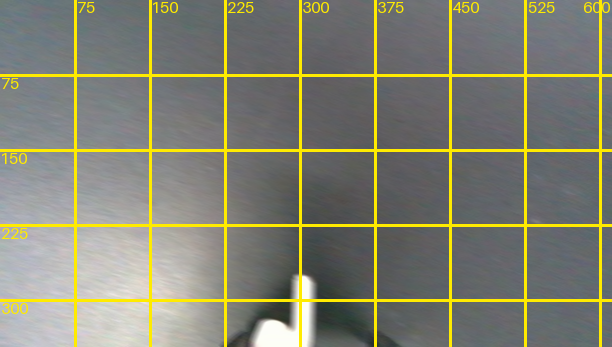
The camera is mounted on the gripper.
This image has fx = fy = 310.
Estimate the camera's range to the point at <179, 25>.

Approximately 11.2 centimetres.

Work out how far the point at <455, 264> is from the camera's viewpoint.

Approximately 11.6 centimetres.

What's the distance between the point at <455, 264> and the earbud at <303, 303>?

Approximately 5.8 centimetres.

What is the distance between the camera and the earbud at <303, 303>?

Approximately 10.9 centimetres.

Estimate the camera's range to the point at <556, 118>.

Approximately 12.0 centimetres.

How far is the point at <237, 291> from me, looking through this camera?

Approximately 11.0 centimetres.

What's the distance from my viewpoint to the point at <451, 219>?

Approximately 11.6 centimetres.

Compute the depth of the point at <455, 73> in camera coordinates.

Approximately 11.8 centimetres.

